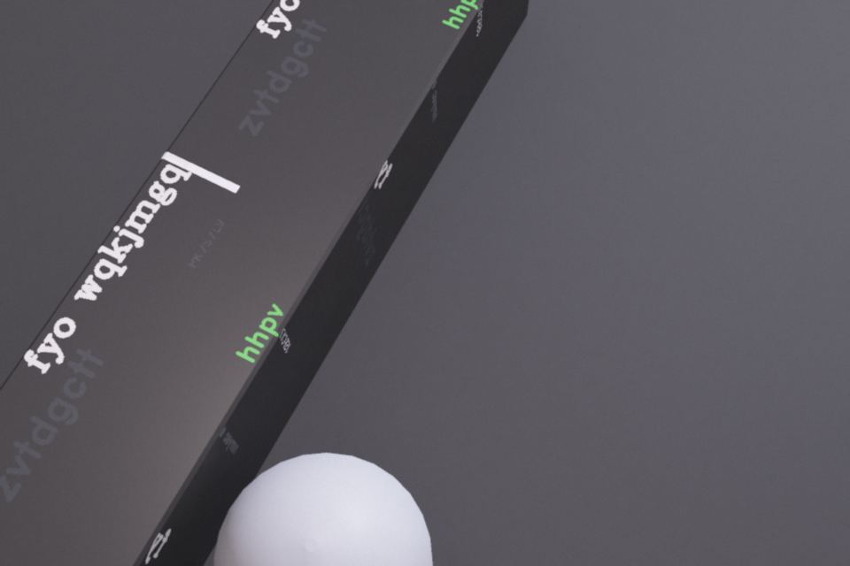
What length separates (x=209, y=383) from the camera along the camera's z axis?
8.02 inches

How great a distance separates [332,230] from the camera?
0.708 ft

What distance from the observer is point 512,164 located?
10.55 inches

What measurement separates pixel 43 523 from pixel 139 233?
6.0 cm

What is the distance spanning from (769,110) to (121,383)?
0.570 ft

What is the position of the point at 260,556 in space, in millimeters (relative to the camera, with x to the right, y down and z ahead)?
(-30, 49, 192)

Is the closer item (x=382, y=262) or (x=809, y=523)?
(x=809, y=523)

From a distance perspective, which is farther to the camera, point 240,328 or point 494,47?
point 494,47

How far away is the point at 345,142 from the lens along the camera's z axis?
224mm

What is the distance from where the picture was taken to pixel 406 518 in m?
0.20

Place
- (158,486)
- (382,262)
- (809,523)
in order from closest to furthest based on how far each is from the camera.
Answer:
(158,486), (809,523), (382,262)

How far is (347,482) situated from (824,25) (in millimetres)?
181

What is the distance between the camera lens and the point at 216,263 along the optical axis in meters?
0.21

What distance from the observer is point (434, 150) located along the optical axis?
0.841 ft

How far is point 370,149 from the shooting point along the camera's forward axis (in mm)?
223

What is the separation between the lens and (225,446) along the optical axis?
0.21 m

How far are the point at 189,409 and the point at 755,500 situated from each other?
0.407ft

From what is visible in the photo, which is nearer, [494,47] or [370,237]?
[370,237]

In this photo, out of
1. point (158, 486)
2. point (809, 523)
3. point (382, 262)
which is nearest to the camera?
point (158, 486)

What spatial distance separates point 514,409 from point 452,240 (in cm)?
4.5

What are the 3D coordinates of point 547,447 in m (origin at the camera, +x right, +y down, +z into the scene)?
(0.028, 0.037, 0.240)

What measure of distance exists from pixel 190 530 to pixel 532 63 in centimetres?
14.7

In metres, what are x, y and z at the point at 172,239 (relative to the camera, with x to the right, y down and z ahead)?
(-0.051, -0.009, 0.216)
